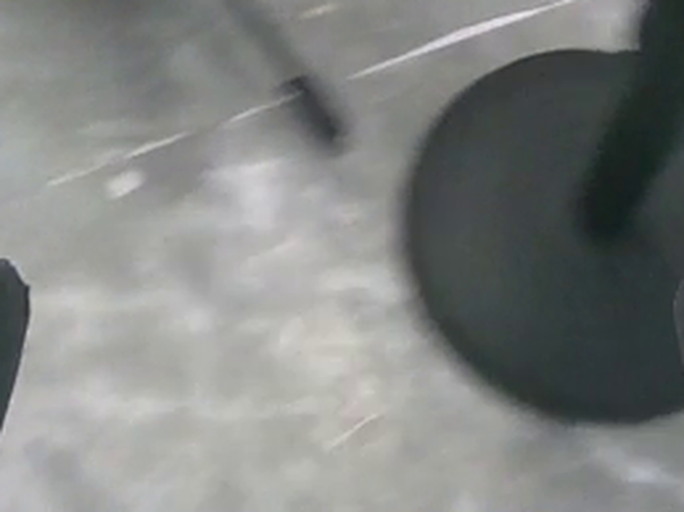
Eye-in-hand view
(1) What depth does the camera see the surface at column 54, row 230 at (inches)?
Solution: approximately 13 inches
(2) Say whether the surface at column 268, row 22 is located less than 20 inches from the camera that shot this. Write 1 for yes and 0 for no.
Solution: 1
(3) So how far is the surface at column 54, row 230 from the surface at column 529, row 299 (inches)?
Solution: approximately 5 inches
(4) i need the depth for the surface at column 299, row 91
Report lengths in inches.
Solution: approximately 14 inches
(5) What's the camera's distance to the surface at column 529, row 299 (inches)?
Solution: approximately 12 inches
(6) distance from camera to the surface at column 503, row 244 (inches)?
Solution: approximately 12 inches
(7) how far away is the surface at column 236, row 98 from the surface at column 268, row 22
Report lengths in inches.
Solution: approximately 1 inch
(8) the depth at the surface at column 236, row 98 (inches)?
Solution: approximately 14 inches
